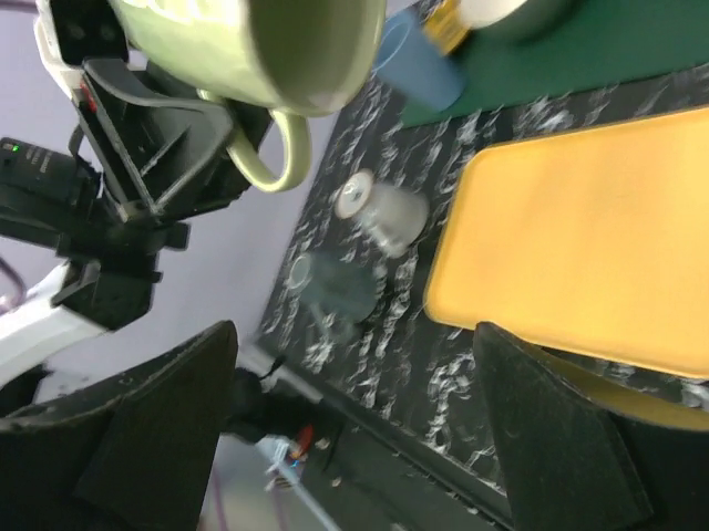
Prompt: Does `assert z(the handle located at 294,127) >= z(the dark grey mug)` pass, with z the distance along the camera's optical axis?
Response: no

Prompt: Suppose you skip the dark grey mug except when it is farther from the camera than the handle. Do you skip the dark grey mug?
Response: no

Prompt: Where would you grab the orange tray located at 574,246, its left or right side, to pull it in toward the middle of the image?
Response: left

